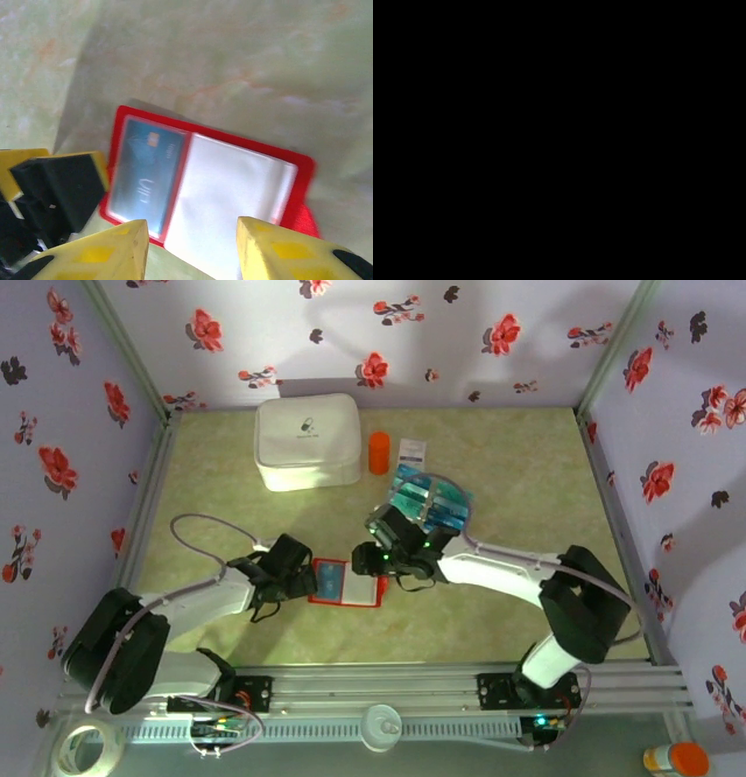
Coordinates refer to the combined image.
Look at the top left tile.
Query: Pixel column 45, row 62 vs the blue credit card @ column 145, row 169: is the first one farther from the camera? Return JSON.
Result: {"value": true}
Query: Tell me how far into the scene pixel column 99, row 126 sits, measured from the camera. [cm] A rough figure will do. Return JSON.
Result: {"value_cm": 23}
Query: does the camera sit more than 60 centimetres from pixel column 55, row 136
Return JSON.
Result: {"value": false}
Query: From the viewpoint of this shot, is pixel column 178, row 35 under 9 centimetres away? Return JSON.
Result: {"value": false}
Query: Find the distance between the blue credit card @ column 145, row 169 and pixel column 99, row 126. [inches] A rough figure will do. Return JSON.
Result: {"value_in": 3}
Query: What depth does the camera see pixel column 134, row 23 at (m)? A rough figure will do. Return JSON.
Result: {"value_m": 0.21}
